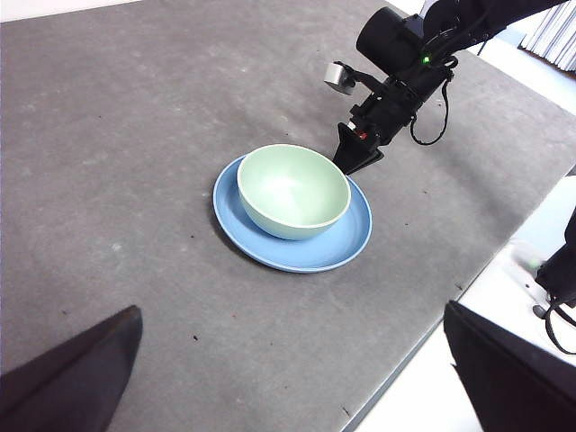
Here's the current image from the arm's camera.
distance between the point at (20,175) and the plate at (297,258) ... 33.7cm
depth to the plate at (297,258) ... 47.3cm
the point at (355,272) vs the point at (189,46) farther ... the point at (189,46)
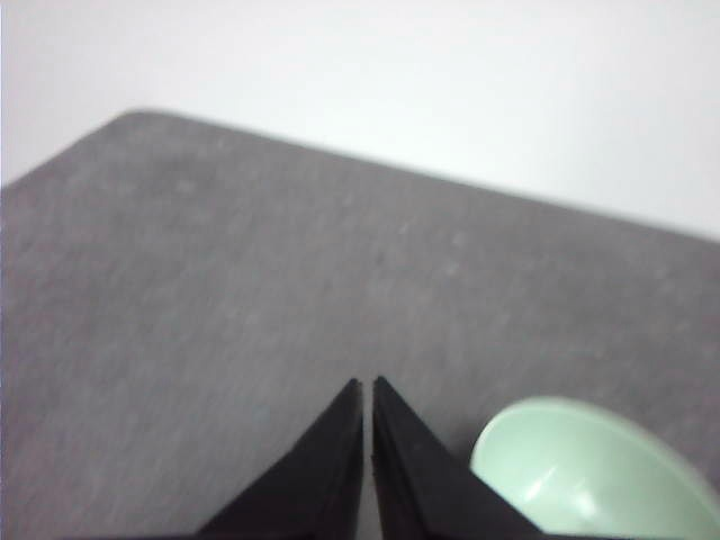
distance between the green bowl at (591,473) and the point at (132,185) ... 47.8cm
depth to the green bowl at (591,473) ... 30.2cm
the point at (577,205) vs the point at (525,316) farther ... the point at (577,205)
